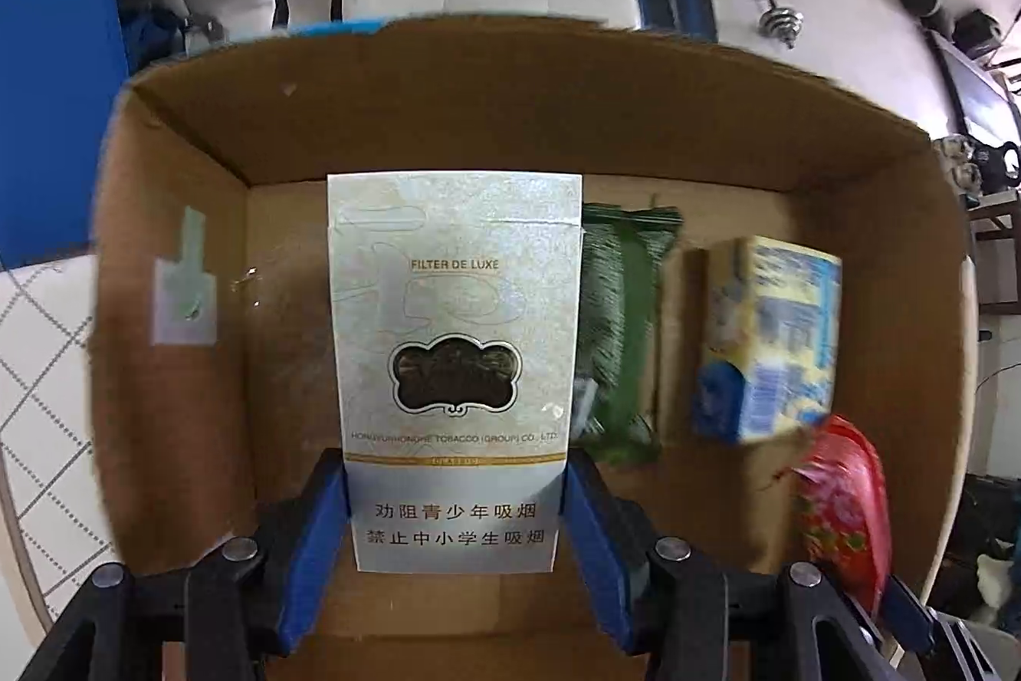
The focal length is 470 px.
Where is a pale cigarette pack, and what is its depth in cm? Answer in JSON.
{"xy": [453, 349], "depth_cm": 9.9}
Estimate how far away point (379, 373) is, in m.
0.10
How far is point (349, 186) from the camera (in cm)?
9.2
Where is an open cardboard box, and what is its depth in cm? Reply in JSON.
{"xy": [173, 180], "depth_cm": 13.8}
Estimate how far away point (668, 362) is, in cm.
21.3
